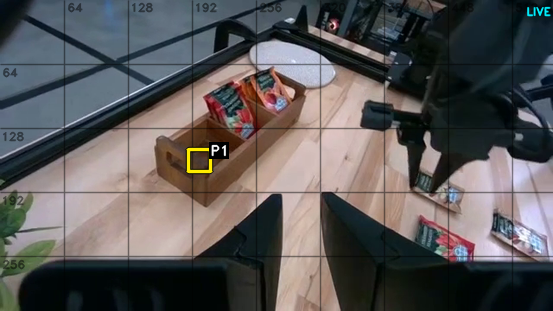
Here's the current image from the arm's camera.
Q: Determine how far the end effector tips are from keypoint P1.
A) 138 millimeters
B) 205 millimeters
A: B)
